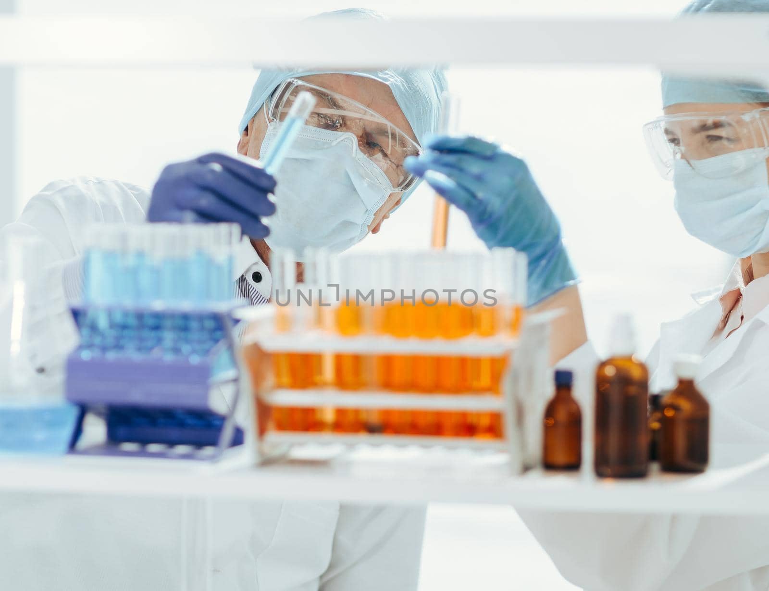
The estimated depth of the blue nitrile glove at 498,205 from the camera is 41.5 in.
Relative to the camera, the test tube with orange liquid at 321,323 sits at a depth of 38.1 in.
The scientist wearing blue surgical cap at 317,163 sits 55.2 in from the camera.
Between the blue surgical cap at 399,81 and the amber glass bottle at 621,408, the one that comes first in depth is the amber glass bottle.
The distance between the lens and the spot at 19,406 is 37.9 in.
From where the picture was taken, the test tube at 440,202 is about 41.4 in away.
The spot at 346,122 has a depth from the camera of 56.0 in.
